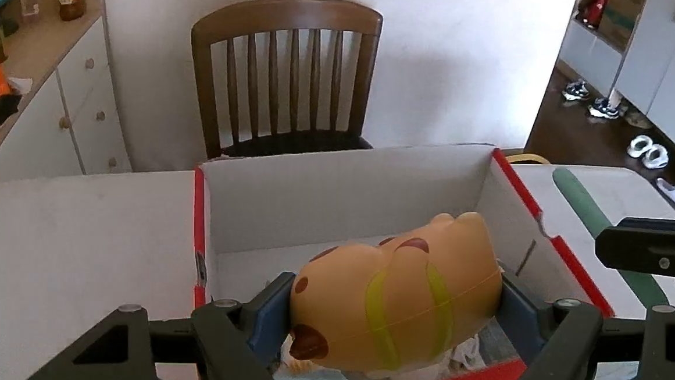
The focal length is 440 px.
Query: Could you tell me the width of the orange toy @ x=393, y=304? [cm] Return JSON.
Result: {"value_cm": 3.8}
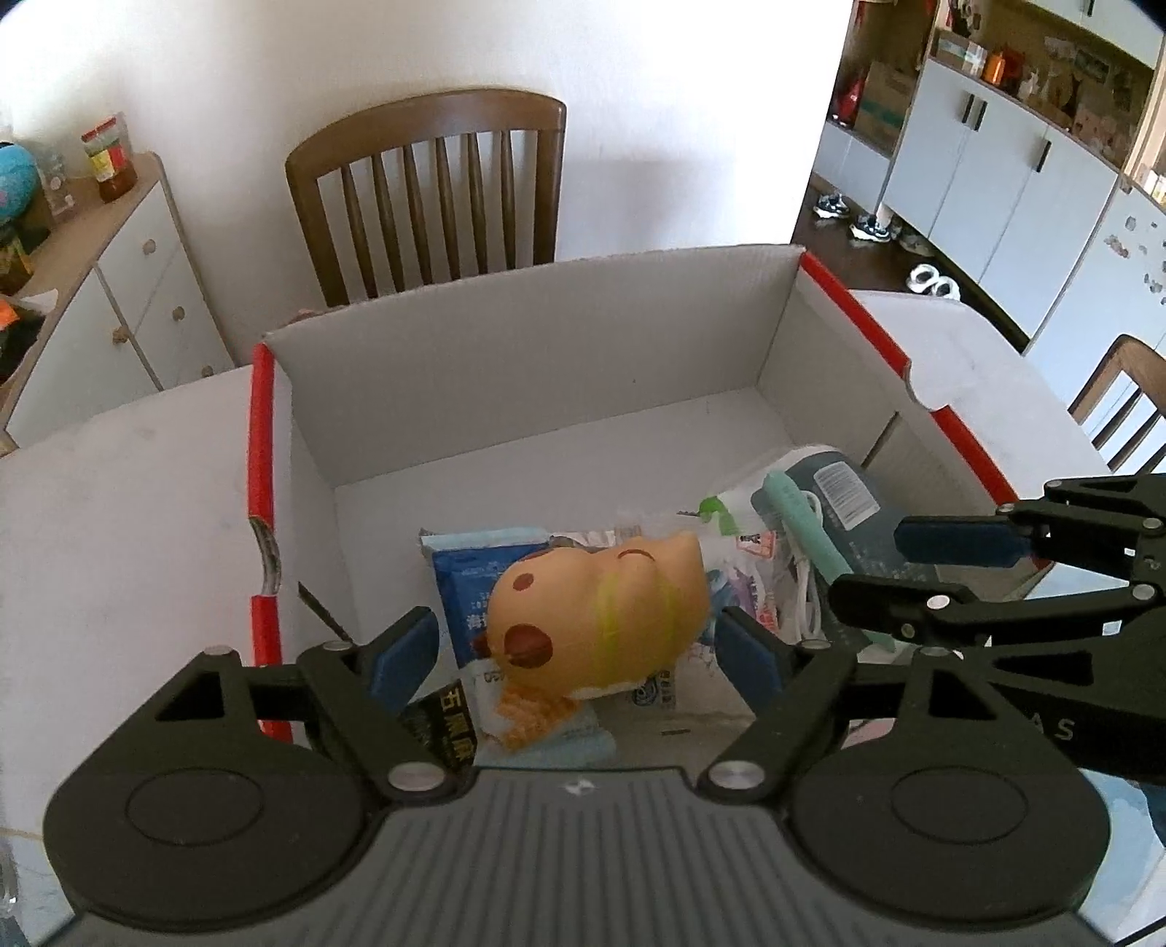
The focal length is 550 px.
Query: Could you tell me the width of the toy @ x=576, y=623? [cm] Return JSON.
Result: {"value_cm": 4.3}
